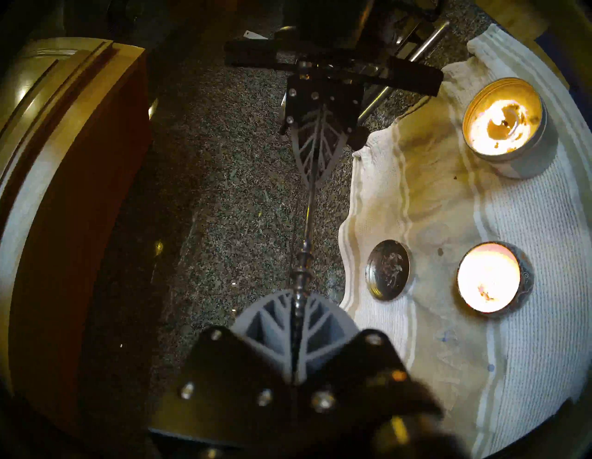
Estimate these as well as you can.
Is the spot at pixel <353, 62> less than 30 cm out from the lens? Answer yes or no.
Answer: yes
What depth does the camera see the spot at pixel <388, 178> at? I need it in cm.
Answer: approximately 34.7 cm
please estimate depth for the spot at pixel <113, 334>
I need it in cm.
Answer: approximately 40.6 cm
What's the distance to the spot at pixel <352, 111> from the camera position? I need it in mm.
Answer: approximately 152 mm
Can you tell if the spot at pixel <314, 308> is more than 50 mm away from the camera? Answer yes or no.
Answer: yes
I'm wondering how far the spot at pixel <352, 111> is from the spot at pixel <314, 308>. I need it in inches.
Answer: approximately 5.2 in
